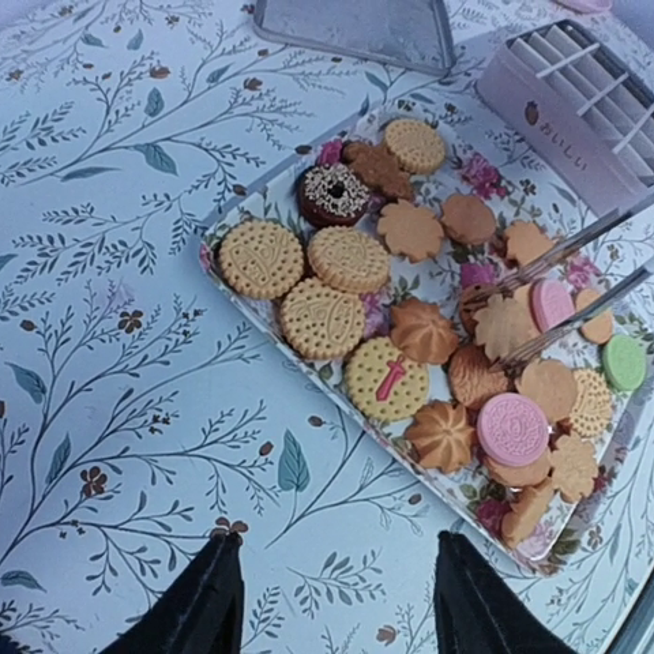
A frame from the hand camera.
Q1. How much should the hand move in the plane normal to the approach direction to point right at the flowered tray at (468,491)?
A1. 7.5 cm right, then 11.0 cm down

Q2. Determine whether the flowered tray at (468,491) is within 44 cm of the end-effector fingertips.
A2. yes

